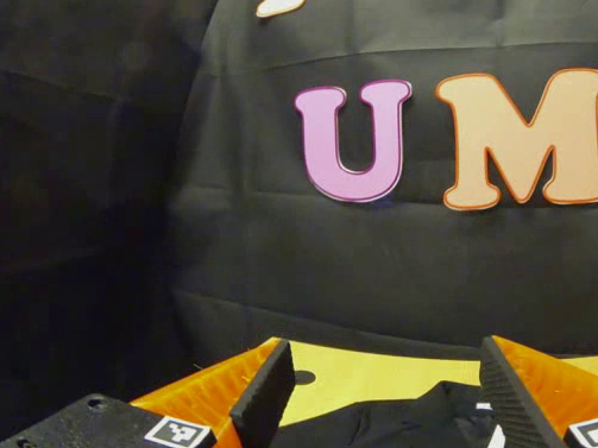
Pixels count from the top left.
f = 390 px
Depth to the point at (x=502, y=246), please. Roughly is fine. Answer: approx. 64 centimetres
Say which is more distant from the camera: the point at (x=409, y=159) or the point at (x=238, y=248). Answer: the point at (x=238, y=248)
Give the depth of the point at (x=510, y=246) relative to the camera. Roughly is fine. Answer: approx. 63 centimetres
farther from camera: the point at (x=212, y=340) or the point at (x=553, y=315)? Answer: the point at (x=212, y=340)
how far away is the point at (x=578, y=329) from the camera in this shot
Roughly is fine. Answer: approx. 58 centimetres
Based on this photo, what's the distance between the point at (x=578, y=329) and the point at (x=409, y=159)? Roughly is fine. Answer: approx. 54 centimetres
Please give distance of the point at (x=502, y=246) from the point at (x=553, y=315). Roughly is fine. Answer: approx. 20 centimetres
